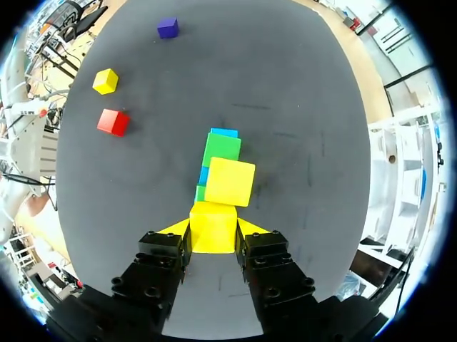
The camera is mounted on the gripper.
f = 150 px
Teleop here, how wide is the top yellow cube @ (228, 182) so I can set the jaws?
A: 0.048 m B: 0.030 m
B
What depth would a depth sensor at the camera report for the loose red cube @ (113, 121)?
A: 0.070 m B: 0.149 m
B
